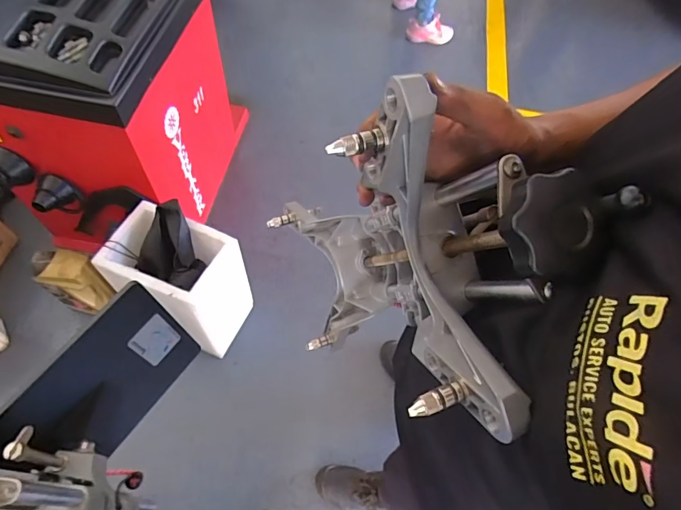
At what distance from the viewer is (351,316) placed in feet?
2.003

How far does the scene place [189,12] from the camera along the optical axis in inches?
51.12

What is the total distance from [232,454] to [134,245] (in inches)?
26.24

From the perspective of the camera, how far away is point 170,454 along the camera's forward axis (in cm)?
122.0

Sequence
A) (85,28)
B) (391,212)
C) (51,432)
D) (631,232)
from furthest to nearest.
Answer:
(85,28), (51,432), (391,212), (631,232)

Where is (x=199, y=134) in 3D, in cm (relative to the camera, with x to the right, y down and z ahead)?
(-54.3, -46.5, 168.4)

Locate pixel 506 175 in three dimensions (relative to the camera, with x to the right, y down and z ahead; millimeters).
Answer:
(115, -55, 301)

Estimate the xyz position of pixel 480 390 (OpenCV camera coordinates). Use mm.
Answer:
(94, 92, 294)

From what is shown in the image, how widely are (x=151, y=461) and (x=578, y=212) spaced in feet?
4.210

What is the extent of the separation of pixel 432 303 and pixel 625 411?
17.0cm

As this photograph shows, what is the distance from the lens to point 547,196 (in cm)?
25.8

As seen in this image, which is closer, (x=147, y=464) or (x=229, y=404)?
(x=147, y=464)

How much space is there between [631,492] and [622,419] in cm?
2.9

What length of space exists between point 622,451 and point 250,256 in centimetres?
141.4

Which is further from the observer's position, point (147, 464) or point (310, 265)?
point (310, 265)

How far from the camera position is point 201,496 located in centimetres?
119.2

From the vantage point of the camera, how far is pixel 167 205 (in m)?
1.110

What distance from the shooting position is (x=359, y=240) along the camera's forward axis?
23.61 inches

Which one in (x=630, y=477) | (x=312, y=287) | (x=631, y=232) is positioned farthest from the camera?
(x=312, y=287)

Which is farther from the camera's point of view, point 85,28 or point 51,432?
point 85,28

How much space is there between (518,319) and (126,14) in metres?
1.147

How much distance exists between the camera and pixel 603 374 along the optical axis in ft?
0.699

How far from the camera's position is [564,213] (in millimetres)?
259
